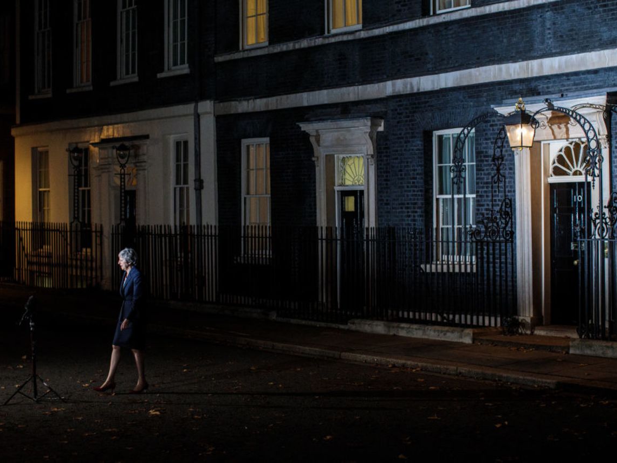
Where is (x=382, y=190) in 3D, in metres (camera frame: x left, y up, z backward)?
(-1.33, 0.74, -18.02)

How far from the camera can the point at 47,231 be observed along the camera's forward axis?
25.8m

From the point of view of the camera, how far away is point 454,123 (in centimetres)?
1664

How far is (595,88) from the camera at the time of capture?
48.1 ft

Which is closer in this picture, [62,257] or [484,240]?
[484,240]

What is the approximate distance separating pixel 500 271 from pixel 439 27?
4471 mm

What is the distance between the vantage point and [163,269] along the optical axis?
858 inches

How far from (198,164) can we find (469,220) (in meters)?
7.29

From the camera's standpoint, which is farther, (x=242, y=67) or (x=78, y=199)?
(x=78, y=199)

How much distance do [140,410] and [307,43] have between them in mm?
10694

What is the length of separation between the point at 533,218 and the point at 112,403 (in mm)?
7572

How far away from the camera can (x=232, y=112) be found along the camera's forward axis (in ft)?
69.3

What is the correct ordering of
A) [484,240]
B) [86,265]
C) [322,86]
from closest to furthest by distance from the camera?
[484,240] → [322,86] → [86,265]

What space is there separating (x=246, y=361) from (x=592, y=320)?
188 inches

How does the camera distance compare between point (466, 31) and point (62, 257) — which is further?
point (62, 257)

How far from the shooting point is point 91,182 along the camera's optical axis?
82.8 feet

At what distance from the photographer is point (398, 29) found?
57.1ft

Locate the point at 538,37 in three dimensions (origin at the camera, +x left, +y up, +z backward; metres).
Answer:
(-3.52, 2.97, -15.40)

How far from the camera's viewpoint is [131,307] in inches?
437

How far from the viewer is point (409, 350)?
13986 millimetres

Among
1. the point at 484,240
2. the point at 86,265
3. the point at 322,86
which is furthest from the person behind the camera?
the point at 86,265

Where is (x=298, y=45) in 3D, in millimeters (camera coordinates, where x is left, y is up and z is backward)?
(200, 3607, -19530)

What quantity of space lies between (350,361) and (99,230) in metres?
12.3
